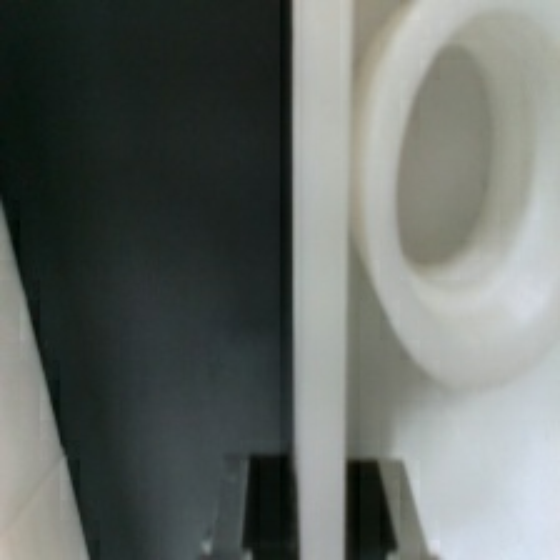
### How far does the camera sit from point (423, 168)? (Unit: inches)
4.3 in

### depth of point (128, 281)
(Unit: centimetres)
10.7 cm

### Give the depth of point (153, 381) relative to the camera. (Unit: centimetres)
11.0 cm

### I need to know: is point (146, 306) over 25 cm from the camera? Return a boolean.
False

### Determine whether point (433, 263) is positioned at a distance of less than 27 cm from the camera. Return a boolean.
True

